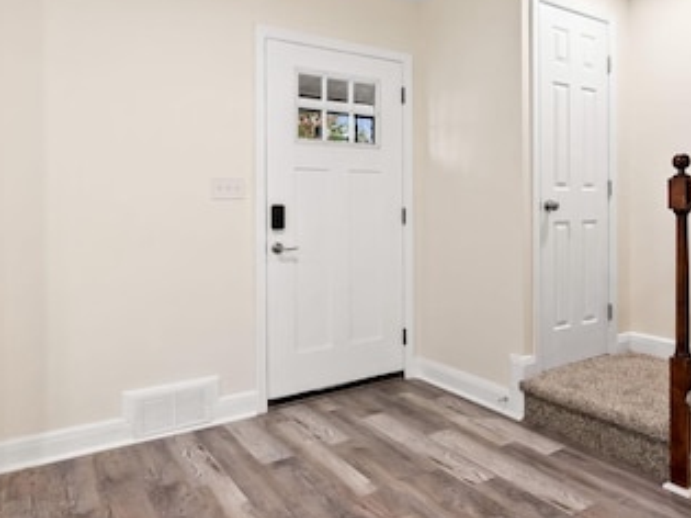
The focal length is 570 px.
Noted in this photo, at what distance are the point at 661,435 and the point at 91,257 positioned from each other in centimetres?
278

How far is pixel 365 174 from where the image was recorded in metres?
3.73

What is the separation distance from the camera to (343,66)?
3.60 m

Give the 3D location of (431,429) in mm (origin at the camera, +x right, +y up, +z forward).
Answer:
(484, -893, 3038)

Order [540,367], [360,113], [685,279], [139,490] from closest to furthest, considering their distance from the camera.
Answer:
[685,279], [139,490], [540,367], [360,113]

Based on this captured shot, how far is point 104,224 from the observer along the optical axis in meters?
3.06

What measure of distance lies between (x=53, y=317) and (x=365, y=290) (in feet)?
5.56

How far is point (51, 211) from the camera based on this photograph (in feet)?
9.69

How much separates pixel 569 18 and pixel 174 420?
3163 millimetres

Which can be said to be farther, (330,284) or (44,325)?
(330,284)

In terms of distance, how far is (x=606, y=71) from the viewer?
3.35 metres

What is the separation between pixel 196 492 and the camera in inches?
102

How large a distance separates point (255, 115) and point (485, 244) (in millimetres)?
1542

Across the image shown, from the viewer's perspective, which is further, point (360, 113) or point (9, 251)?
point (360, 113)

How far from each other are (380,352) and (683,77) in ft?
8.60

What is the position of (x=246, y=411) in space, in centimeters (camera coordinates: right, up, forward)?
(-51, -85, 343)

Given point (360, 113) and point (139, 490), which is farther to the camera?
point (360, 113)

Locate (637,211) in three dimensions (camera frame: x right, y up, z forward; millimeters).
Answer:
(1969, 318, 3507)

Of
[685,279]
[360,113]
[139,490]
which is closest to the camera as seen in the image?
[685,279]

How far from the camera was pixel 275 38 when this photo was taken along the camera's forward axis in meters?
3.38

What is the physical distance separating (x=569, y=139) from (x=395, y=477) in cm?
212

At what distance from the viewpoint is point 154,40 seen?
310 cm

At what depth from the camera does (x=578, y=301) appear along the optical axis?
10.9 feet
